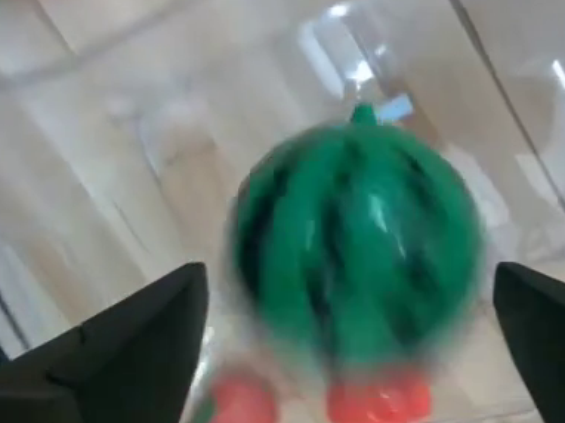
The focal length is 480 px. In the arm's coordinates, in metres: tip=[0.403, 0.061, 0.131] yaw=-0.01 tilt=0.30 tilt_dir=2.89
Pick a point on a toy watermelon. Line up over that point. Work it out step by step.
Toy watermelon: at (355, 225)
Spot straight below the gripper: (379, 249)
Offset right in the image ≈ -0.007 m
Offset up in the image ≈ 0.006 m
Image right, in the arm's axes = (cos(yaw), sin(yaw)) = (cos(-0.01), sin(-0.01)) = (1.000, -0.010)
Image up, in the arm's axes = (-sin(yaw), cos(yaw)) = (0.010, 1.000)
Move = offset right · image right + offset up · image up = -0.007 · (1.000, -0.010) + 0.006 · (0.010, 1.000) = (-0.007, 0.006) m
Goal = tip + move = (0.403, 0.061) + (-0.007, 0.006) = (0.396, 0.067) m
Length of the move = √((-0.007)² + 0.006²) = 0.009 m
Already lined up (within 0.02 m)? 0.009 < 0.02, so yes
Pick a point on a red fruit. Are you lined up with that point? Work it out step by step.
Red fruit: at (237, 410)
Spot straight below the gripper: (379, 249)
Offset right in the image ≈ -0.089 m
Offset up in the image ≈ -0.140 m
Image right, in the arm's axes = (cos(yaw), sin(yaw)) = (cos(-0.01), sin(-0.01)) = (1.000, -0.010)
Image up, in the arm's axes = (-sin(yaw), cos(yaw)) = (0.010, 1.000)
Move = offset right · image right + offset up · image up = -0.089 · (1.000, -0.010) + (-0.140) · (0.010, 1.000) = (-0.090, -0.139) m
Goal = tip + move = (0.403, 0.061) + (-0.090, -0.139) = (0.313, -0.078) m
Length of the move = √((-0.090)² + (-0.139)²) = 0.166 m
Lined up (within 0.02 m)? 0.166 ≥ 0.02, so no
